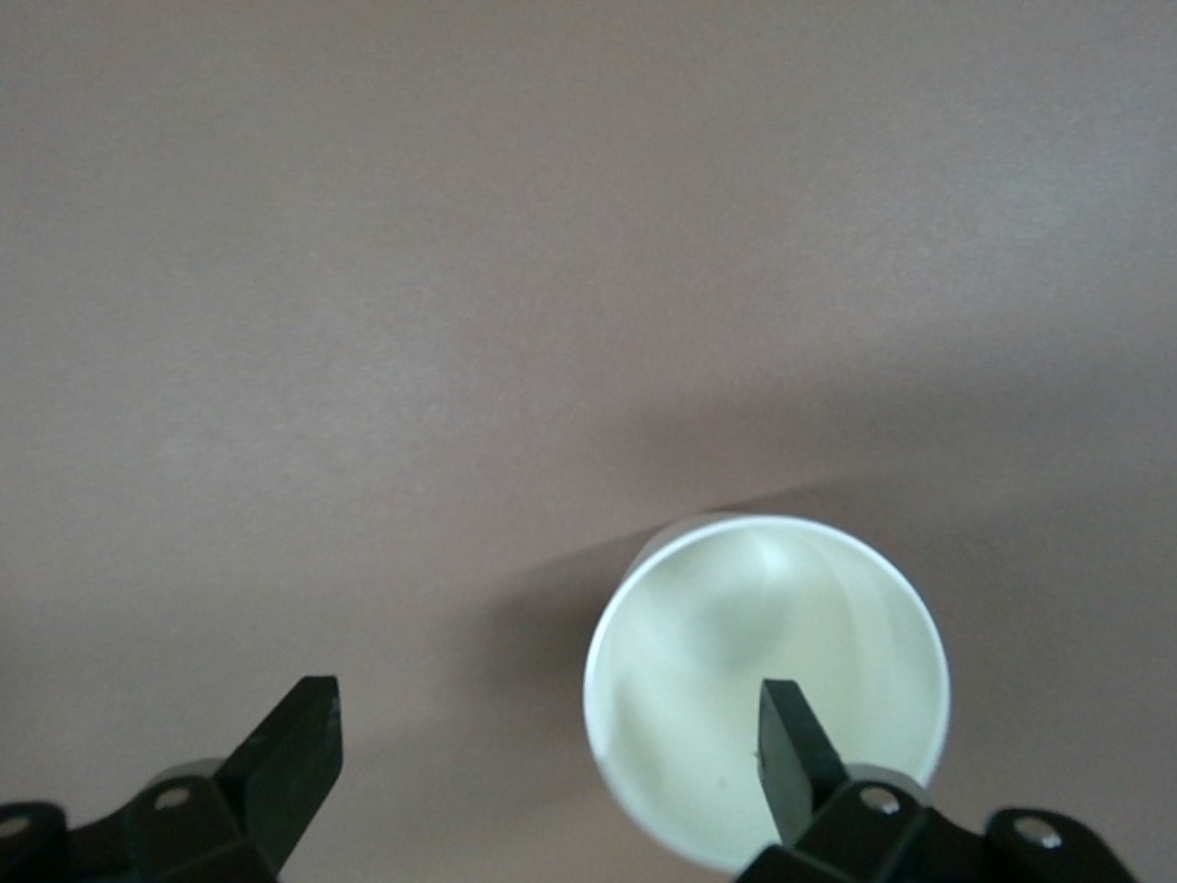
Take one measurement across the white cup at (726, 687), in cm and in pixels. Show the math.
Actual size ≈ 8.8 cm
Edge pixels: (592, 749), (918, 600)
Apparent size = √((918 − 592)² + (749 − 600)²) = 358 px
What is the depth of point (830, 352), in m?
0.230
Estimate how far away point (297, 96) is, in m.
0.232
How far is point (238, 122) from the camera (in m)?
0.233
